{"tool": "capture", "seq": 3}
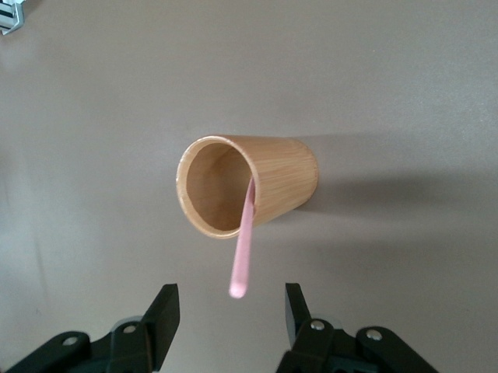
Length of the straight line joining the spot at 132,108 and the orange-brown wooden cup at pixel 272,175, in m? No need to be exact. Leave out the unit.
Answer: 0.32
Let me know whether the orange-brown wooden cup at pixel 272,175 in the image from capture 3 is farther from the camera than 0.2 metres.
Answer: yes
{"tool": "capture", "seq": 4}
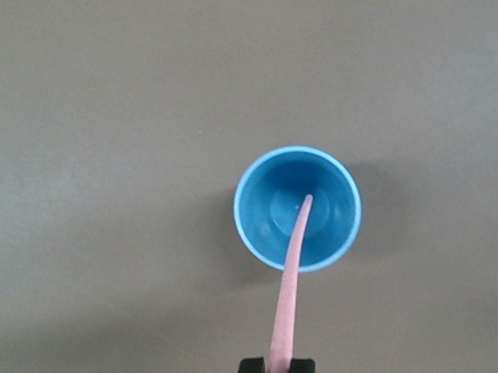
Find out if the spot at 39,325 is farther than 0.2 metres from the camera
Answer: yes
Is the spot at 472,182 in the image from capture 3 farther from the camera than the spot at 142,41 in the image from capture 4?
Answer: no
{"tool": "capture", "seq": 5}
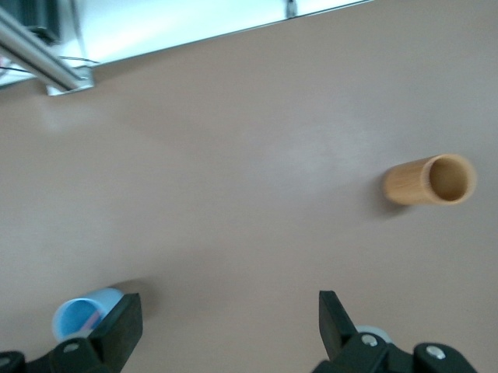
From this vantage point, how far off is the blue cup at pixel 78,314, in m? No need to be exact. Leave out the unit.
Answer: 0.51
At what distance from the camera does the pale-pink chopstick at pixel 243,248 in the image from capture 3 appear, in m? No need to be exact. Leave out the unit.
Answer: 0.18
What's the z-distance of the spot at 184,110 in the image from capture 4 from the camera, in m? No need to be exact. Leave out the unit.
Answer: 0.44
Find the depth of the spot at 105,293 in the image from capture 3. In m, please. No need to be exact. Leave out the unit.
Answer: 0.58
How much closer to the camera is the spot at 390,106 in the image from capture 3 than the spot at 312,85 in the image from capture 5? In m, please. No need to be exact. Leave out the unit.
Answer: 0.32
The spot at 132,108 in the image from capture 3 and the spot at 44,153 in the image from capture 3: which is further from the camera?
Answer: spot at 44,153 in the image from capture 3
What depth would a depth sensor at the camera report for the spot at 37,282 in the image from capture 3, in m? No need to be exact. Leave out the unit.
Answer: 0.74
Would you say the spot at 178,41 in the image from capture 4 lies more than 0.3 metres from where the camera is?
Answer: yes
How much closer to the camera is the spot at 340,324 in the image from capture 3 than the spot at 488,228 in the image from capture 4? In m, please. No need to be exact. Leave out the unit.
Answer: 0.10
